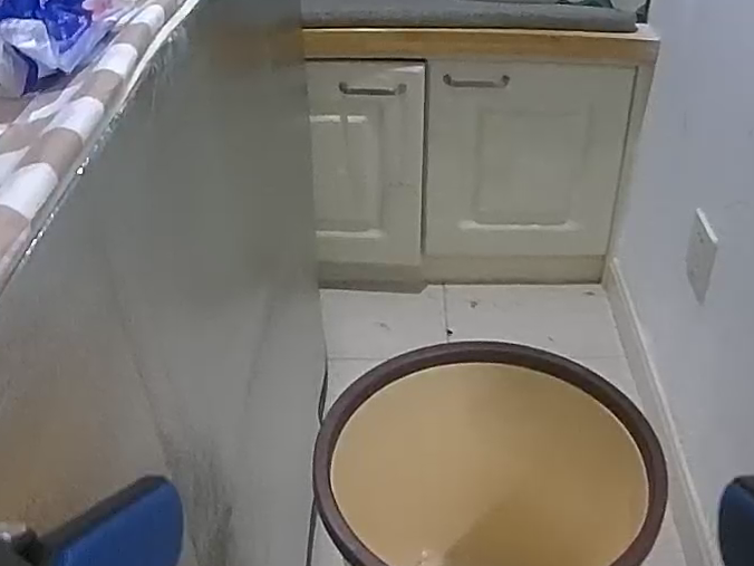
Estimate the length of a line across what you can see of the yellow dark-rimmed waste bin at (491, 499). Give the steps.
Real size ≈ 22.3 cm
Opposite edges: (324, 525), (661, 525)
Size in the image = 661 - 324 = 337 px
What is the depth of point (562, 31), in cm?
128.0
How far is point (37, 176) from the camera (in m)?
0.357
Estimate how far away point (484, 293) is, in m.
1.554
